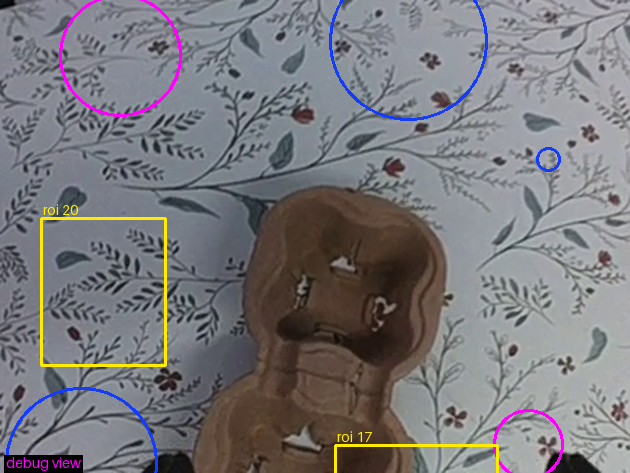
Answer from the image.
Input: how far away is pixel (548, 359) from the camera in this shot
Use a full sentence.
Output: The distance from the camera to pixel (548, 359) is 33.8cm.
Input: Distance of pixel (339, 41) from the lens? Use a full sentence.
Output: Along the camera's viewing axis, pixel (339, 41) is 43.1cm out.
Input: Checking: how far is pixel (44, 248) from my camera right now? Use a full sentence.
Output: The distance from the camera to pixel (44, 248) comes out to 34.0cm.
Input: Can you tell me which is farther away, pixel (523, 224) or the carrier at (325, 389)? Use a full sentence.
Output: Comparing how far pixel (523, 224) and the carrier at (325, 389) are from the camera, the farther is pixel (523, 224).
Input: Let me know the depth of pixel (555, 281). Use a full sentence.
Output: The camera sees pixel (555, 281) at a depth of 36.1cm.
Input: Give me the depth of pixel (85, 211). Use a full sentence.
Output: The distance from the camera to pixel (85, 211) is 35.4cm.
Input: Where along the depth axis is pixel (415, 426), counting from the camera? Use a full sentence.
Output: By my estimate, pixel (415, 426) is 31.6cm from the camera.
